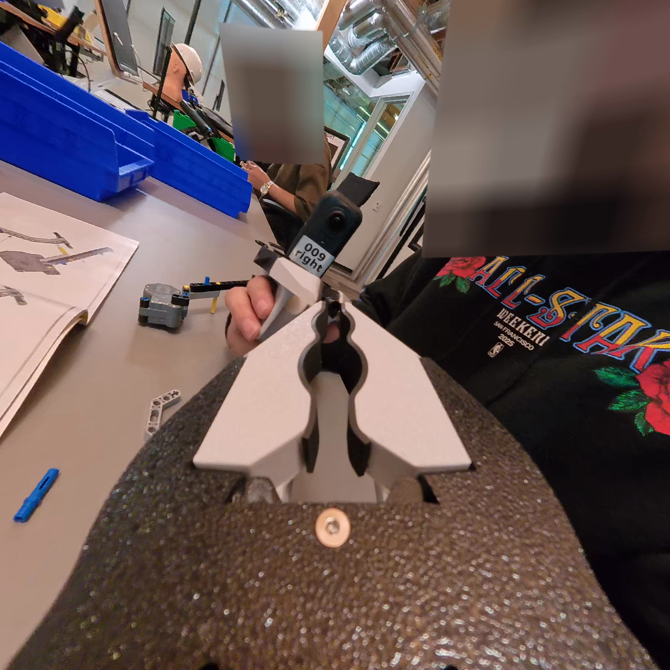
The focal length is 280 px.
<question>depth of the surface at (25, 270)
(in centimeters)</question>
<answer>Depth: 24.1cm.</answer>
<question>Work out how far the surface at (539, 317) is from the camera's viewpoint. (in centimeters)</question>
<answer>Maybe 26.2cm.</answer>
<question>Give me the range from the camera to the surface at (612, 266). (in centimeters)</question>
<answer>Its depth is about 23.8cm.</answer>
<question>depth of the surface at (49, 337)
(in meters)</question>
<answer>Maybe 0.178m.</answer>
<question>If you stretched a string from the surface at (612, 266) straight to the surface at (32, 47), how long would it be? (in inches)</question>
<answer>~173.1in</answer>
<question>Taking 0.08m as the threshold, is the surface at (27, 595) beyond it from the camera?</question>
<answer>yes</answer>
